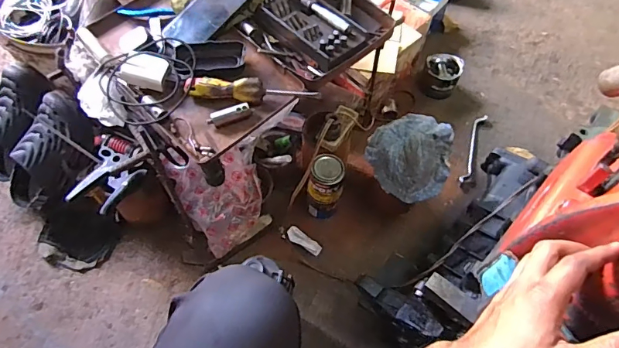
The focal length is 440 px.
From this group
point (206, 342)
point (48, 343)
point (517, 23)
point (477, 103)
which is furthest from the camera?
point (517, 23)

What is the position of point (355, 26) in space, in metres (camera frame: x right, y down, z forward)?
(0.074, -0.237, 0.699)

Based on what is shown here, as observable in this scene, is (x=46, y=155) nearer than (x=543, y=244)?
No

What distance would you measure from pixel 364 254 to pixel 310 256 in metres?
0.115

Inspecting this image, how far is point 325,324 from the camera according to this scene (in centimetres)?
84.6

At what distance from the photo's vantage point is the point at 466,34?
126.8 centimetres

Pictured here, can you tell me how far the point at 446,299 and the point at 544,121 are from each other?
769 mm

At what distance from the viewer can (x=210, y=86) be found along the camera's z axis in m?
0.643

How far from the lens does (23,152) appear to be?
2.736 feet

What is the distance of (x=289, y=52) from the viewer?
0.713 meters

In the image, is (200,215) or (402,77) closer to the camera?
(200,215)

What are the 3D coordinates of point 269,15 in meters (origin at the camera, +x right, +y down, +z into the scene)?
(-0.065, -0.260, 0.715)

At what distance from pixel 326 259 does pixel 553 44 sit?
0.945 m

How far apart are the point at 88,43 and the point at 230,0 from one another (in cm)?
24.3

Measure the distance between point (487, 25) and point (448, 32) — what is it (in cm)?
12.7

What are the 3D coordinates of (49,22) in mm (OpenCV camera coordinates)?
(-503, -294, 841)

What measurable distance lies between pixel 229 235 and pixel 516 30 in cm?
103.7

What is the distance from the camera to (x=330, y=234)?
0.940 meters

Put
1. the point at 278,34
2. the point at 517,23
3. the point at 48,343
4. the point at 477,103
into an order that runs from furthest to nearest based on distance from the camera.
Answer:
1. the point at 517,23
2. the point at 477,103
3. the point at 48,343
4. the point at 278,34

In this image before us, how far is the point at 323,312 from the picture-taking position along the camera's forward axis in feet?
2.812

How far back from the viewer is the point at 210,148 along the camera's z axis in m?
0.616

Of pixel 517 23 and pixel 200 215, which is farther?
pixel 517 23

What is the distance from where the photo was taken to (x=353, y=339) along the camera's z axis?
0.833m
